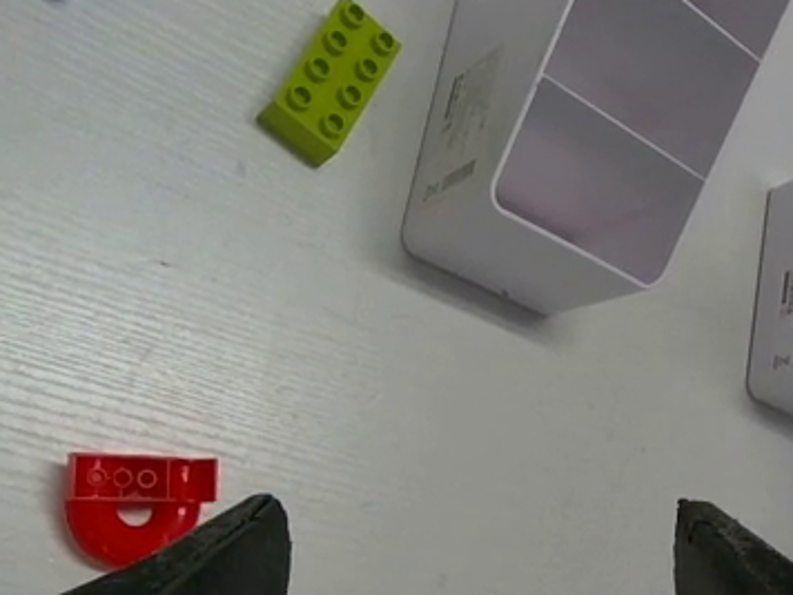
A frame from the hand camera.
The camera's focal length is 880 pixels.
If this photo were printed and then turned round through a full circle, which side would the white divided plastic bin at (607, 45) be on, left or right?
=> right
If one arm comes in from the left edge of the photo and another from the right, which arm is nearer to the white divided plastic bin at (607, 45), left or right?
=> right
